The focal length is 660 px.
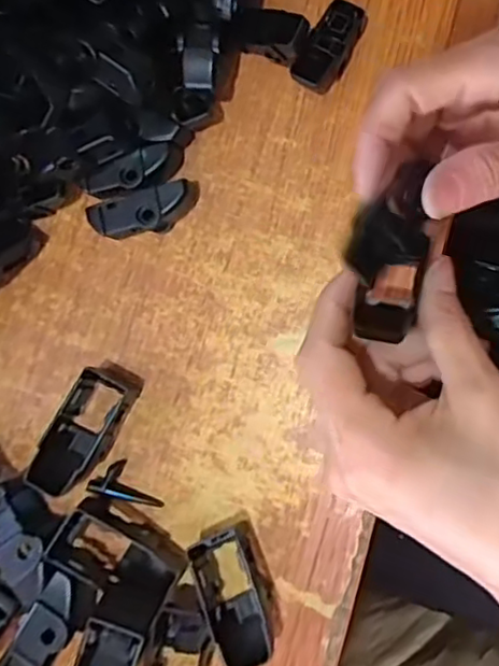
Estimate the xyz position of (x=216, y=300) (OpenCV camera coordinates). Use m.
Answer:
(-0.012, -0.018, 0.315)

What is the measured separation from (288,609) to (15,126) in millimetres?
236

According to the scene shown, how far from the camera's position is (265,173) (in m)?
0.311

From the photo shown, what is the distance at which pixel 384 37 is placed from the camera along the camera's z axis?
0.965 feet

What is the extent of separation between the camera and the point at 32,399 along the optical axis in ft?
1.095

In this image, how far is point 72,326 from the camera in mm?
330

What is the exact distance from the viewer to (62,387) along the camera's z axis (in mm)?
331

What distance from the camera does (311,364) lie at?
0.225 meters

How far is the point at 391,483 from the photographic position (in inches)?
8.25

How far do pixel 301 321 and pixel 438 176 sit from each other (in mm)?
116

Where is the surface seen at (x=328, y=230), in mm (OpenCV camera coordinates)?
(38, -49, 303)

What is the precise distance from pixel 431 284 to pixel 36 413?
7.53 inches

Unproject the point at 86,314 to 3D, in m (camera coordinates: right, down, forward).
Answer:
(-0.071, -0.013, 0.329)

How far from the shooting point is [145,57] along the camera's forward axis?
0.906 ft

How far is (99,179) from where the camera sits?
1.021 ft
